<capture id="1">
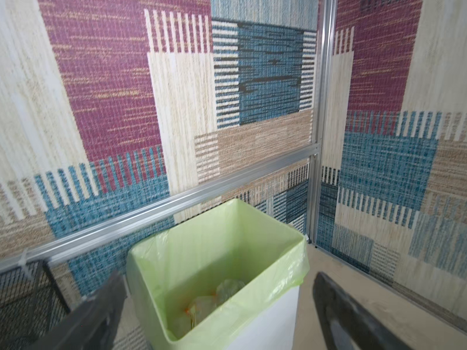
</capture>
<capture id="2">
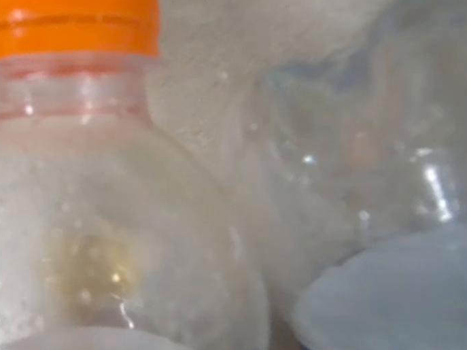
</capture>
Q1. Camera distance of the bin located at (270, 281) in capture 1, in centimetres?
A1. Its depth is about 34.0 centimetres.

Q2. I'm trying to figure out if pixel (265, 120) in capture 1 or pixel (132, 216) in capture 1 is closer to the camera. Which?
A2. Looks like pixel (132, 216) in capture 1.

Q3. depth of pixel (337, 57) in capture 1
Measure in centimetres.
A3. About 62.1 centimetres from the camera.

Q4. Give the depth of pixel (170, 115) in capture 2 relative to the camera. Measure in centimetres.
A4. Somewhere near 11.7 centimetres.

